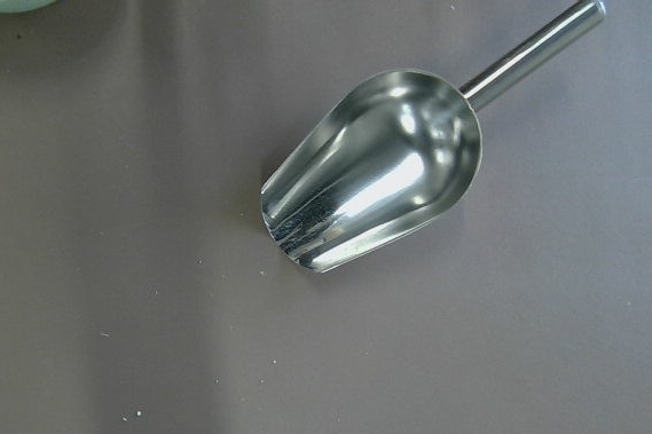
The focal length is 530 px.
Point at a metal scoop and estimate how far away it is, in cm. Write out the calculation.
Pixel: (391, 159)
Opposite edges: (389, 72), (479, 163)
Size in pixels = √((479 - 389)² + (163 - 72)²) = 128 px
True size ≈ 8.1 cm
Distance = focal length × true size / size in pixels = 530 × 8.1 / 128 = 33.5 cm
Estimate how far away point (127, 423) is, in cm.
37.4
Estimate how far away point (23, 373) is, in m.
0.374
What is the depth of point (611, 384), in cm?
37.2
